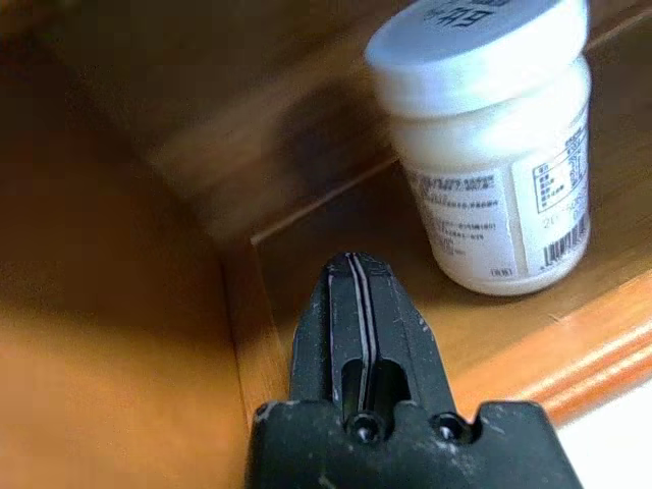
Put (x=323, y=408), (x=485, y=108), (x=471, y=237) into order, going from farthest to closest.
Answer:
(x=471, y=237), (x=485, y=108), (x=323, y=408)

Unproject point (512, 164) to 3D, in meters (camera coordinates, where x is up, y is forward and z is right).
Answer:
(0.022, 0.108, 0.051)

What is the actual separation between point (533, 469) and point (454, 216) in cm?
8.2

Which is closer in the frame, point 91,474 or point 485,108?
point 91,474

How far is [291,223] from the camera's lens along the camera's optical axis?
0.242 meters

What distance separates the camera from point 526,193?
114 mm

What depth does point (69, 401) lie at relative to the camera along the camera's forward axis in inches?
3.31

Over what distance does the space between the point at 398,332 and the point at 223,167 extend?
0.182 m

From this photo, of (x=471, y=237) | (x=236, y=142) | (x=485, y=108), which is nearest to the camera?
(x=485, y=108)

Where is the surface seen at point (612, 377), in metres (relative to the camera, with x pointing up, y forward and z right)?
(-0.038, 0.112, 0.082)

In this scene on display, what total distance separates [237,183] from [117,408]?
0.530 ft

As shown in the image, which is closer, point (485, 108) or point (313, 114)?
point (485, 108)

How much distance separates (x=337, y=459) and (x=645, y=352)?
105 millimetres

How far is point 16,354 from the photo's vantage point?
79 millimetres

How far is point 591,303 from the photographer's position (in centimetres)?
12.6

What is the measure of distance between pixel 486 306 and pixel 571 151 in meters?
0.059

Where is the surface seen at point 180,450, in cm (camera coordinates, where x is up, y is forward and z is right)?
(-5.4, 10.5, -3.8)

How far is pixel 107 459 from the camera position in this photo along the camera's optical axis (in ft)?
0.275

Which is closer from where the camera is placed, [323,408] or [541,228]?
[323,408]

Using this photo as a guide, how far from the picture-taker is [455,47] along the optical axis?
0.099 meters

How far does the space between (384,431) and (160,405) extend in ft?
0.243

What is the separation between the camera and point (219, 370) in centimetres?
15.4

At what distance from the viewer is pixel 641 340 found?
0.113 metres
